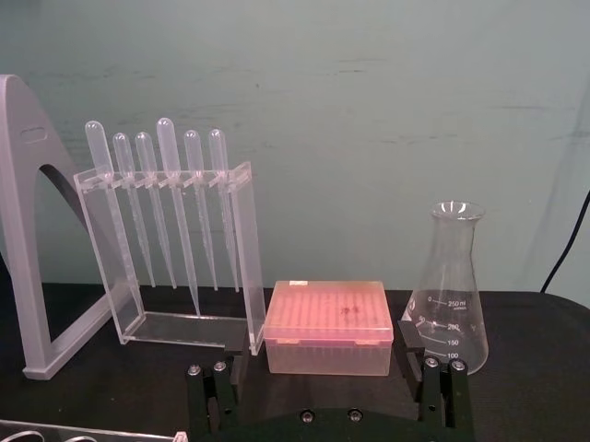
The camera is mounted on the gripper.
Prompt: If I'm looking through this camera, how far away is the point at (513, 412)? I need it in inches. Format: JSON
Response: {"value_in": 11.9}

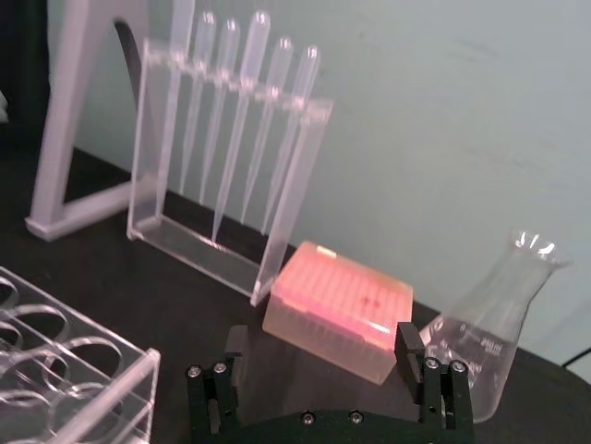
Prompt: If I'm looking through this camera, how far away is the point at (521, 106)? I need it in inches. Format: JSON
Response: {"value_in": 22.8}

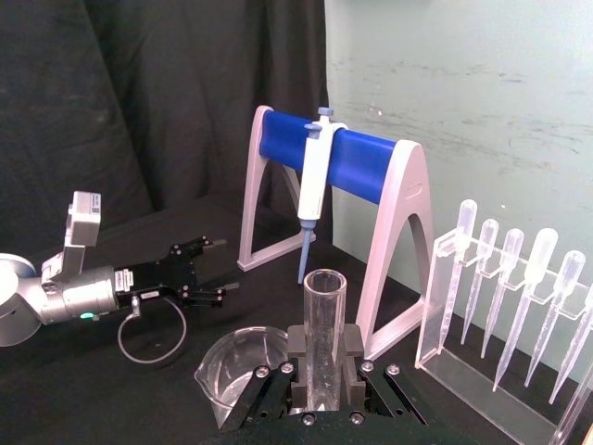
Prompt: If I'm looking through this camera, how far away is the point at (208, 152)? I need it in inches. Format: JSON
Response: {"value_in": 35.8}

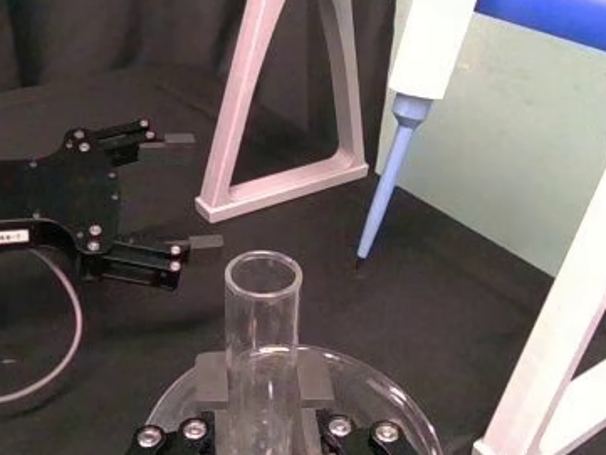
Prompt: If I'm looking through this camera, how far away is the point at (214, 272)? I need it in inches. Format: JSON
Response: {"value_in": 18.9}

